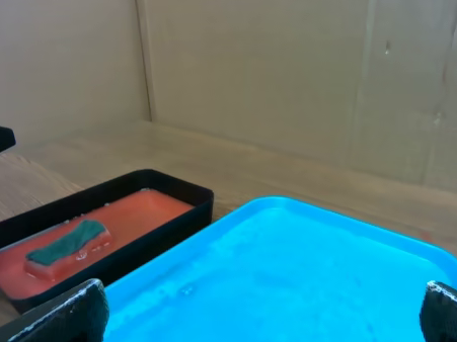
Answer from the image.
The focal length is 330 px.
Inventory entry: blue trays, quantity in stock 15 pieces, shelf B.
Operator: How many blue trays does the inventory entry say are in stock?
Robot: 15 pieces
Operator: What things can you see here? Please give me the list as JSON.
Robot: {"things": ["bright blue tray-like surface", "black-rimmed tray with a red-orange inside", "small item with a dark green top and reddish sides", "wood-look surface", "plain beige walls", "dark gripper tips"]}
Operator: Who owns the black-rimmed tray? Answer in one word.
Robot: Unknown
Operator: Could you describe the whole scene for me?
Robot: A bright blue tray-like surface fills much of the foreground, with a black-rimmed, red-orange tray to its left holding a small green-topped item. They are on a wood-look surface in front of plain beige walls. Dark gripper tips poke in at the lower corners.
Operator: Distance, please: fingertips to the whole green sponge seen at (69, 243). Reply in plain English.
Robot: Looks like 39.3 cm.
